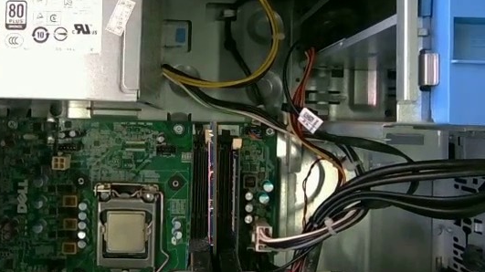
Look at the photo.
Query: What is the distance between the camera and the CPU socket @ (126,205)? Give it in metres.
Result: around 0.281 metres
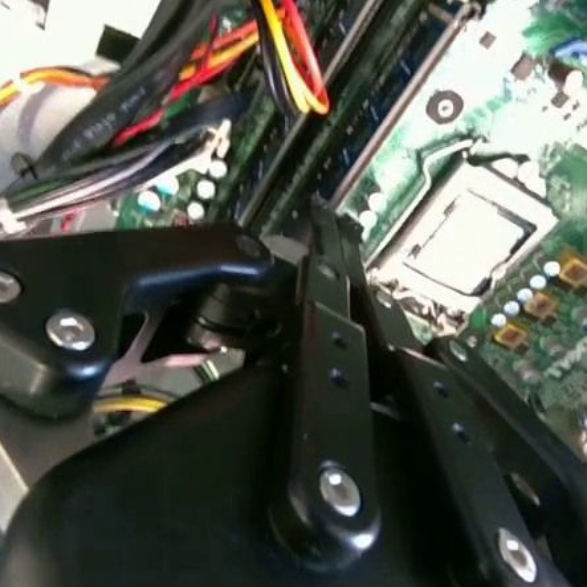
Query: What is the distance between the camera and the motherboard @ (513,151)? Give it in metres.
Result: around 0.178 metres
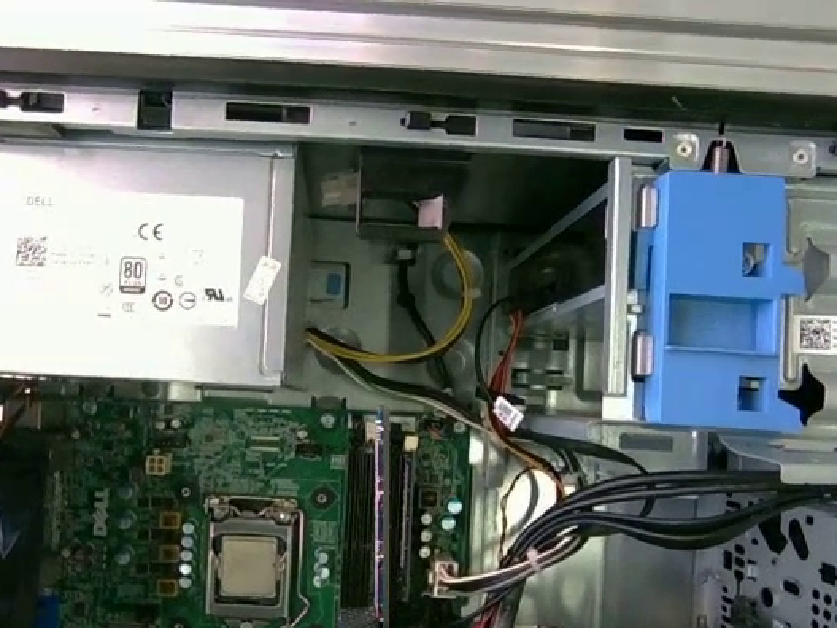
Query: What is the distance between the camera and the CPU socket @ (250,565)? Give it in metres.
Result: around 0.340 metres
